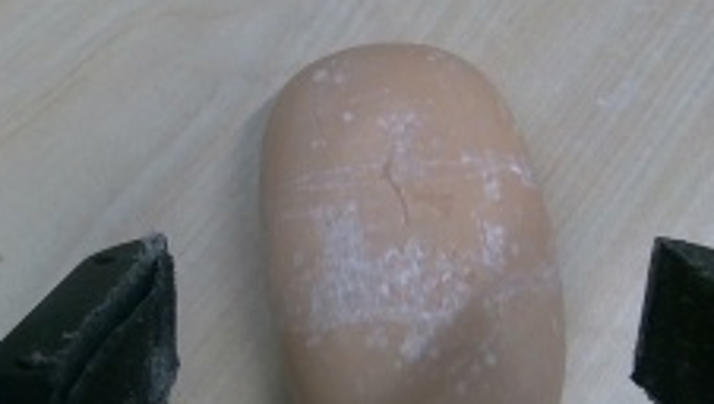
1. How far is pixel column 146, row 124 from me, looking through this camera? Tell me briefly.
Seen from the camera, pixel column 146, row 124 lies at a depth of 6.3 in.
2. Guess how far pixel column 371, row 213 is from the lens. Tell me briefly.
The depth of pixel column 371, row 213 is 5.1 in.
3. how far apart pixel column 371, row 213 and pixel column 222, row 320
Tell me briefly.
Between pixel column 371, row 213 and pixel column 222, row 320, the distance is 1.7 in.
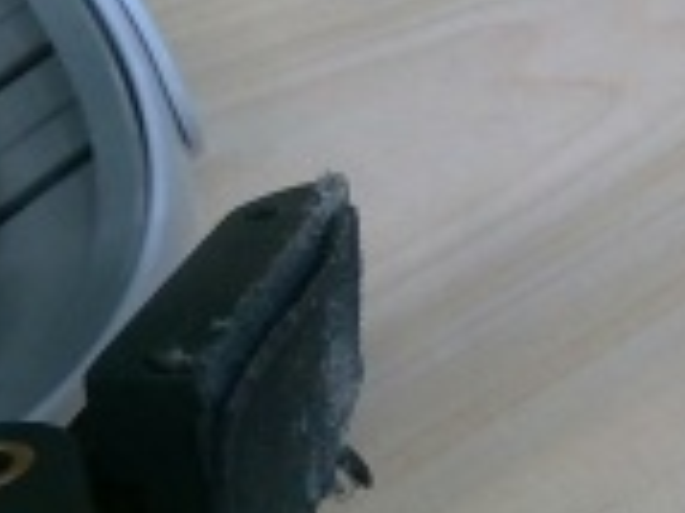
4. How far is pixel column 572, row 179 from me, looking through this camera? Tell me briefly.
Seen from the camera, pixel column 572, row 179 lies at a depth of 8.4 in.
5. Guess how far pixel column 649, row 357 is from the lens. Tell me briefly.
The depth of pixel column 649, row 357 is 8.0 in.
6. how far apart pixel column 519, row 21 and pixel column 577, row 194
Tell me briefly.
Between pixel column 519, row 21 and pixel column 577, row 194, the distance is 1.7 in.
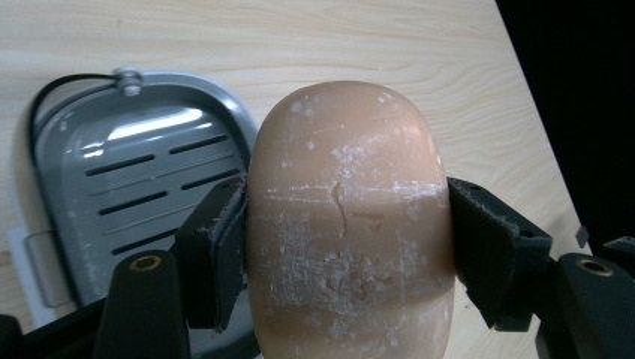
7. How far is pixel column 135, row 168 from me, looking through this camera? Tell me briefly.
Seen from the camera, pixel column 135, row 168 lies at a depth of 6.4 in.
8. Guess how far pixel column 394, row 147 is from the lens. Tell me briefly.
The depth of pixel column 394, row 147 is 3.1 in.
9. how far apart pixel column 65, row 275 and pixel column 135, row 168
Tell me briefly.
Between pixel column 65, row 275 and pixel column 135, row 168, the distance is 2.2 in.
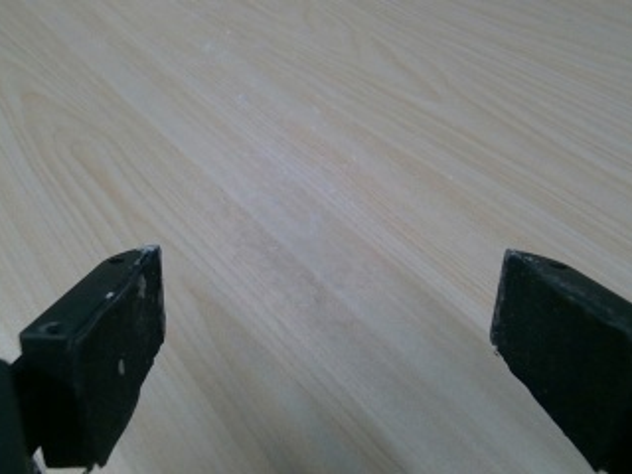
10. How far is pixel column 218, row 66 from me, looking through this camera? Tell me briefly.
Seen from the camera, pixel column 218, row 66 lies at a depth of 9.5 in.
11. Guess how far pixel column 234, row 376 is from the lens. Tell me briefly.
The depth of pixel column 234, row 376 is 5.6 in.
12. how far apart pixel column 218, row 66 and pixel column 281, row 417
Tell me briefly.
Between pixel column 218, row 66 and pixel column 281, row 417, the distance is 7.6 in.
